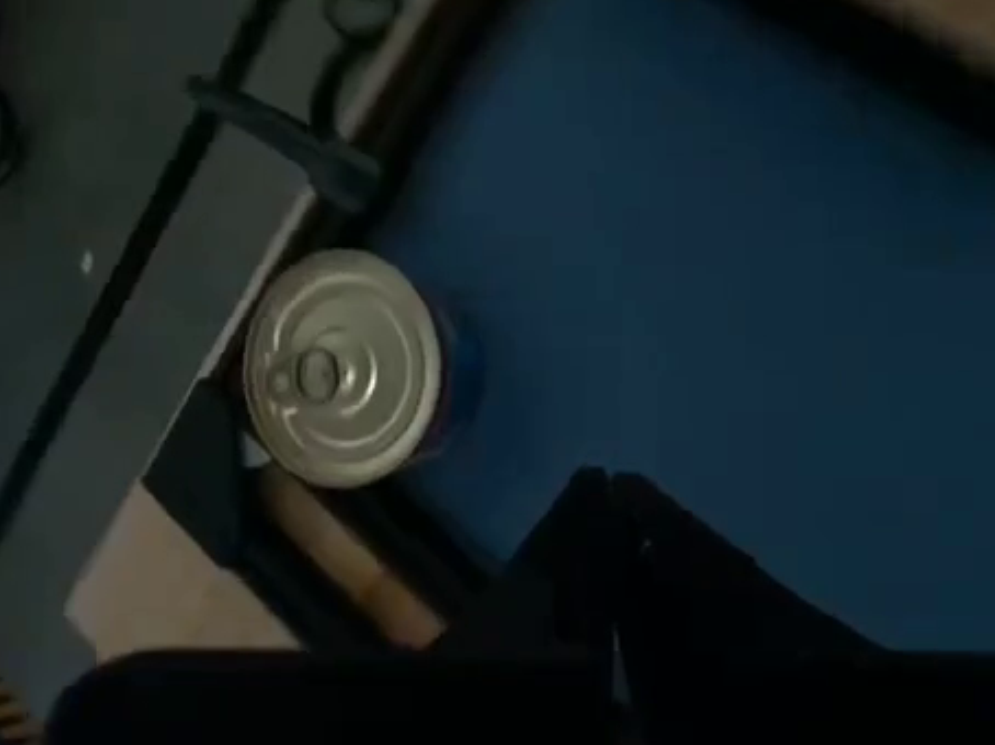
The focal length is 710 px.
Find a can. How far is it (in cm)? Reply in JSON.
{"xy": [364, 360], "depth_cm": 24.9}
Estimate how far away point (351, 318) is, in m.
0.25
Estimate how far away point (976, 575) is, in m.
0.23
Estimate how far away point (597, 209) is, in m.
0.27
